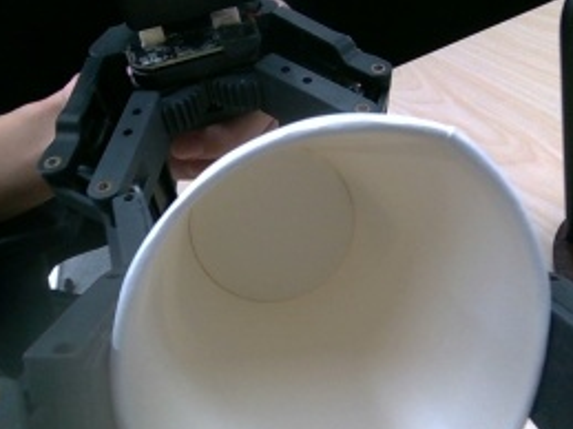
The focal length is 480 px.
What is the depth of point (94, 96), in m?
0.16
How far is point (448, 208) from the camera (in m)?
0.09
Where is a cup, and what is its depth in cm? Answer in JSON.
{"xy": [313, 328], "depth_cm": 13.1}
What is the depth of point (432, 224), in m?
0.09
